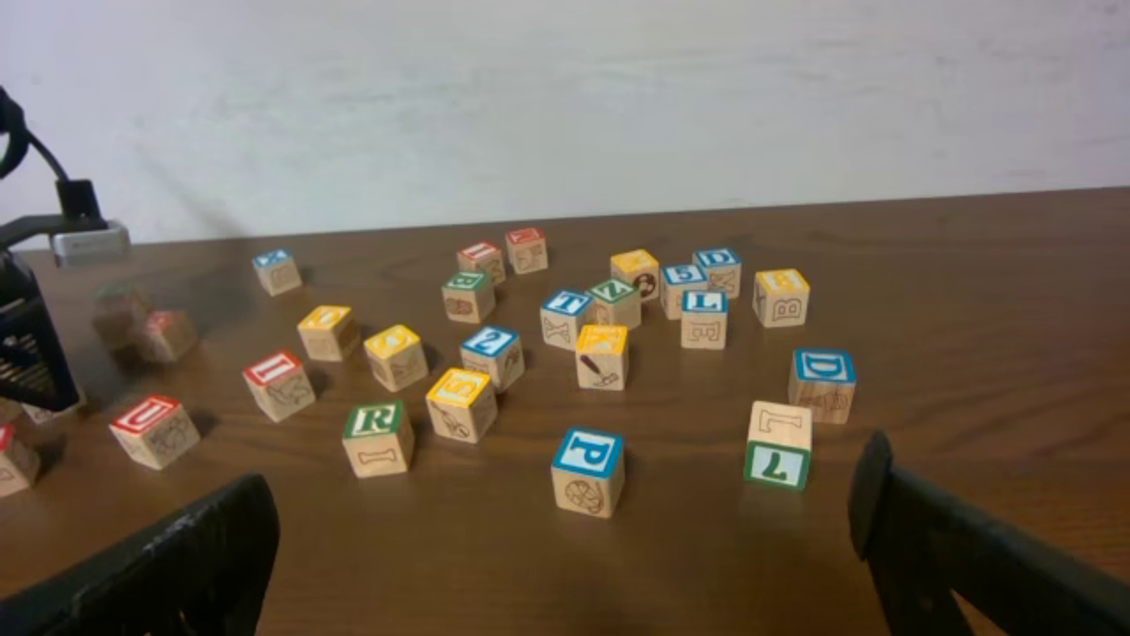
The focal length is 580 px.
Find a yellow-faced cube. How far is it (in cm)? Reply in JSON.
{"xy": [461, 396], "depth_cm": 33.2}
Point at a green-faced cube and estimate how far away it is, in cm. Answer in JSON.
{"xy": [378, 439], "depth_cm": 31.5}
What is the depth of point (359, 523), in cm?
30.1
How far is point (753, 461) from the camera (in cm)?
29.4
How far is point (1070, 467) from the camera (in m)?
0.29
